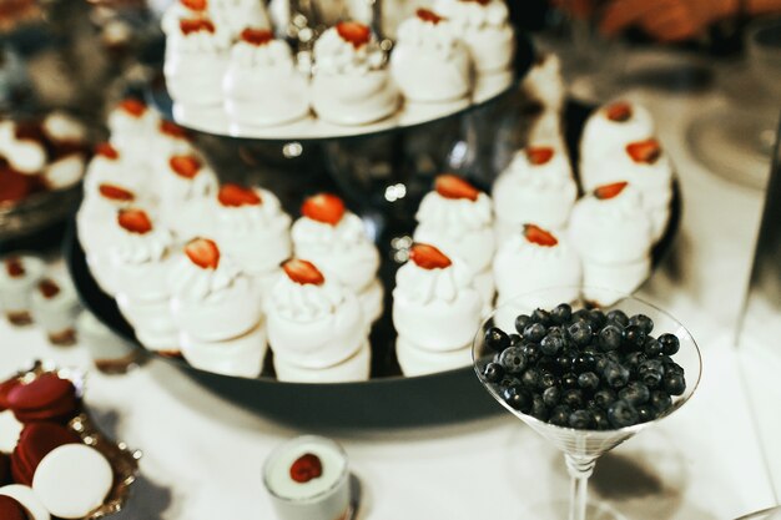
- What is the longest measurement of the dessert platter at (354, 273)?
- Best guess, 0.387 m.
- What's the real length of the glass rim at (589, 430), longest dimension?
- Around 0.106 m long.
- The pile of blueberries and the dessert platter at (354, 273): which is further from the camera?
- The dessert platter, it's more distant.
- Give me a length estimate for the pile of blueberries.
- I make the pile of blueberries about 0.098 m.
- Next: overall length of the red macaron at (44, 399).
- Probably 0.038 m.
